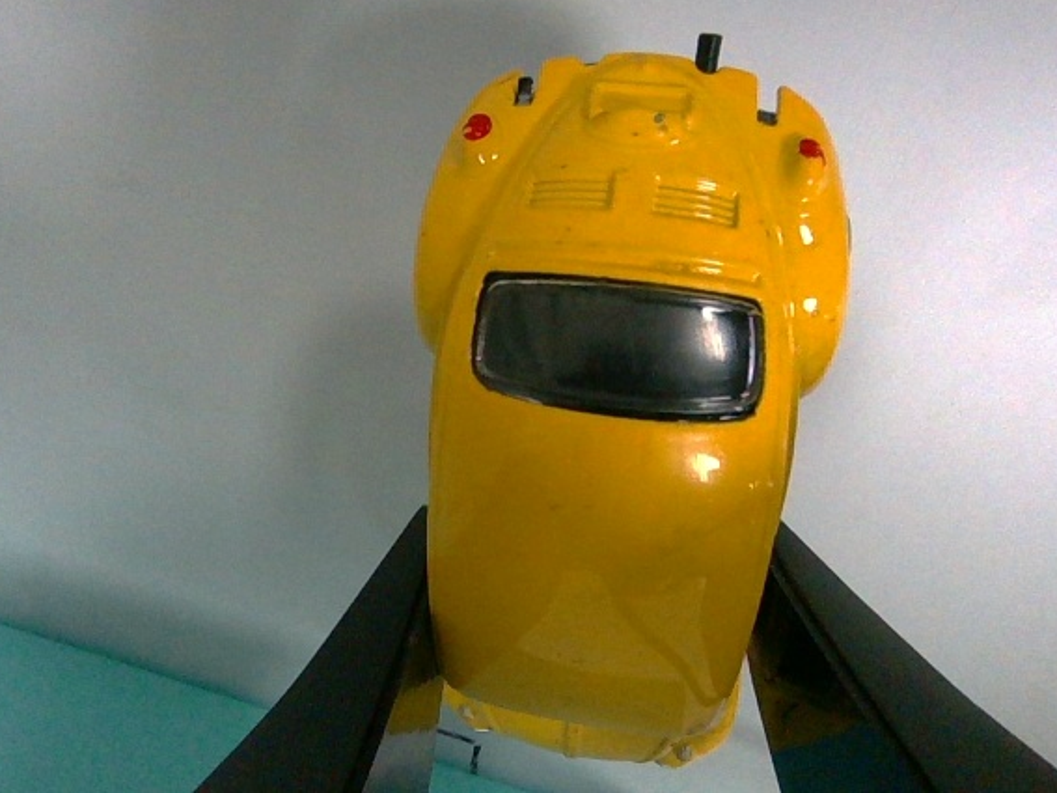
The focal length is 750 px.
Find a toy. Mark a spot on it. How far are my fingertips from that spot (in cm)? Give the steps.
Where the fingertips would meet: pixel (575, 512), depth ≈ 10.2 cm
Toy: pixel (614, 439), depth ≈ 6.5 cm
Ahead = object depth − fingertip depth = 6.5 − 10.2 = -3.7 cm
Right of the fingertips ≈ 0.0 cm
Down from the fingertips ≈ -1.4 cm
Distance = √(ahead² + right² + down²) = √((-3.7)² + 0.0² + (-1.4)²) = 4.0 cm
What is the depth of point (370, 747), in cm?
6.2
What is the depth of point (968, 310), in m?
0.130
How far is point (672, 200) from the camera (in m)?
0.068
